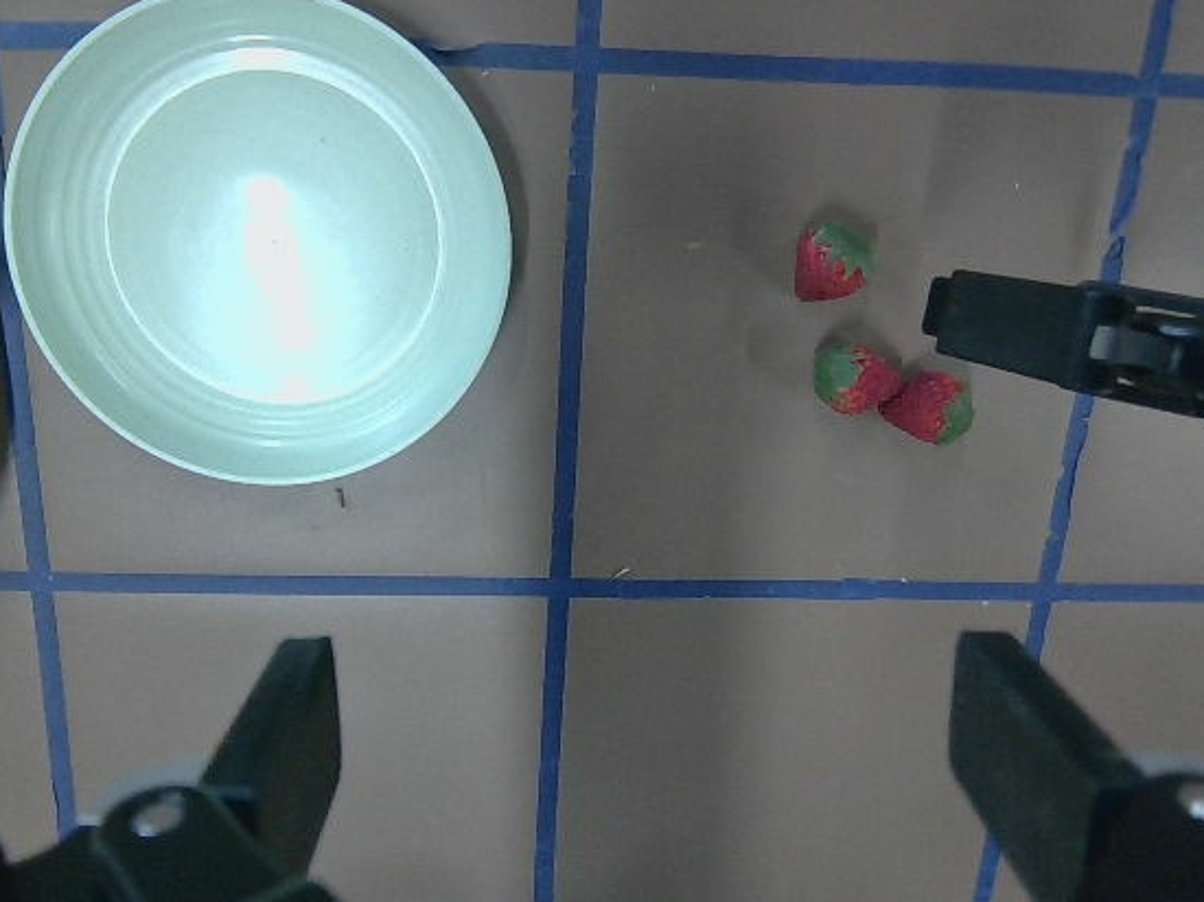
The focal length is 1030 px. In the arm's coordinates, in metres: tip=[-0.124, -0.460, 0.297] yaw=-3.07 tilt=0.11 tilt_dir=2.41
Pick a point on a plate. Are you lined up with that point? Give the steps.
Plate: pixel (261, 246)
Where the gripper would land: (559, 308)
Gap right in the picture ≈ -0.122 m
Gap up in the picture ≈ 0.031 m
Picture right, in the arm's axes = (cos(yaw), sin(yaw)) = (cos(-3.07), sin(-3.07)) = (-0.997, -0.072)
Picture up, in the arm's axes = (-sin(yaw), cos(yaw)) = (0.072, -0.997)
Move = gap right × picture right + gap up × picture up = -0.122 × (-0.997, -0.072) + 0.031 × (0.072, -0.997) = (0.124, -0.022) m
Goal = tip + move = (-0.124, -0.460) + (0.124, -0.022) = (0.000, -0.482) m
Distance to move = √(0.124² + (-0.022)²) = 0.126 m
Lined up (within 0.02 m)? 0.126 ≥ 0.02, so no
